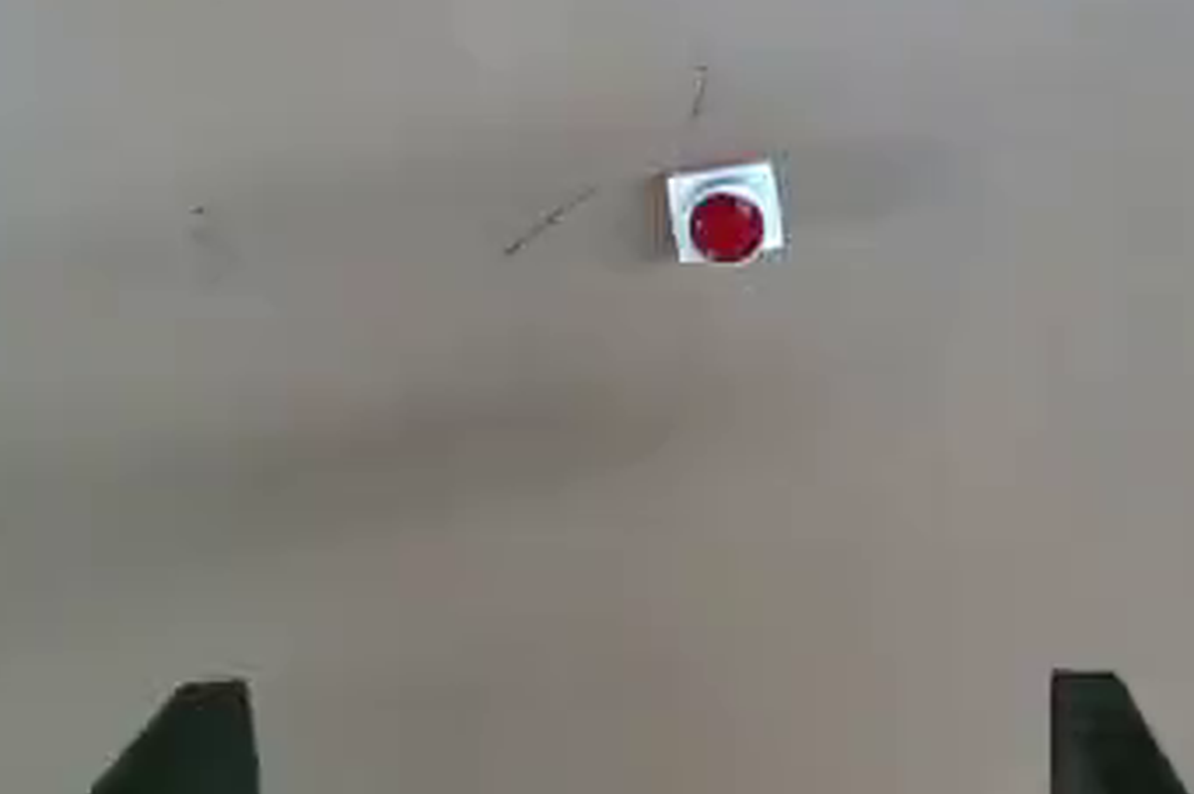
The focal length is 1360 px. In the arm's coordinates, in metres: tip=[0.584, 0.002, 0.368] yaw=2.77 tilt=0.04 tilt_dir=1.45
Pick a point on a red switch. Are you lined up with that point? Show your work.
Red switch: at (726, 222)
Where the gripper would land: (708, 249)
Error right in the picture ~ 0.006 m
Error up in the picture ~ 0.008 m
Picture right, in the arm's axes = (cos(yaw), sin(yaw)) = (cos(2.77), sin(2.77)) = (-0.932, 0.363)
Picture up, in the arm's axes = (-sin(yaw), cos(yaw)) = (-0.363, -0.932)
Move = error right * picture right + error up * picture up = 0.006 * (-0.932, 0.363) + 0.008 * (-0.363, -0.932) = (-0.008, -0.005) m
Target = tip + move = (0.584, 0.002) + (-0.008, -0.005) = (0.576, -0.003) m
Distance to move = sqrt((-0.008)**2 + (-0.005)**2) = 0.009 m
Lined up (within 0.02 m)? 0.009 < 0.02, so yes
